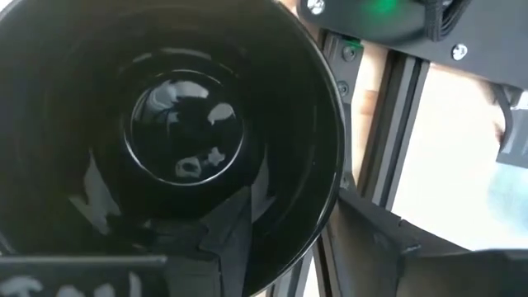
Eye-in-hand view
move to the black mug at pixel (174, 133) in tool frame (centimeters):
left: 6.0, up: 1.3, forward: 4.5
